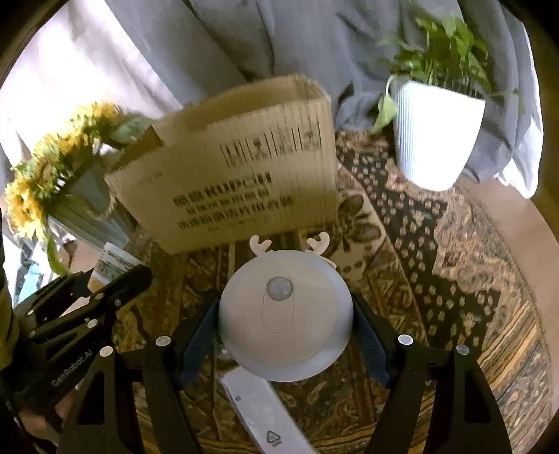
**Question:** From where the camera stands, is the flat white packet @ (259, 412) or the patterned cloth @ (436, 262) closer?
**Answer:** the flat white packet

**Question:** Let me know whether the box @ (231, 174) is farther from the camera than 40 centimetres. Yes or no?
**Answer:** no

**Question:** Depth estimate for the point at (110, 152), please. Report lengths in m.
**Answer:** 0.292 metres

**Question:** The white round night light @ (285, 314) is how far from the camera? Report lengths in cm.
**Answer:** 9.5 centimetres

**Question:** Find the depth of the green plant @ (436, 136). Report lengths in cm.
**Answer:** 18.9 centimetres

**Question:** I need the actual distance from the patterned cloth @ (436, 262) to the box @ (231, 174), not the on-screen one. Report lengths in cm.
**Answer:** 23.1 centimetres

